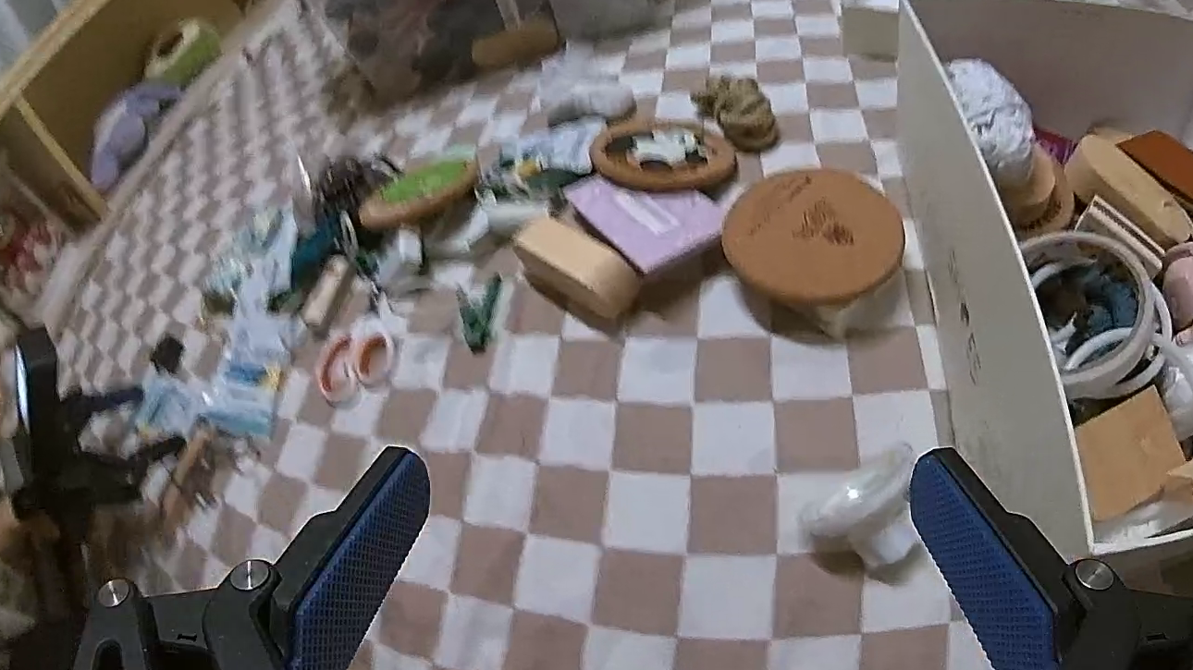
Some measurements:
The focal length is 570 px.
> For the green clip at (482, 311), the stationary target, which direction must the white container at (962, 244) be moved horizontally in the image?
Left
> Is the round cork lid at (812, 228) less broad than 2 inches?
Nope
> To bring the green clip at (482, 311) to the round cork lid at (812, 228), should the robot move it toward the left or the right side of the image?
Right
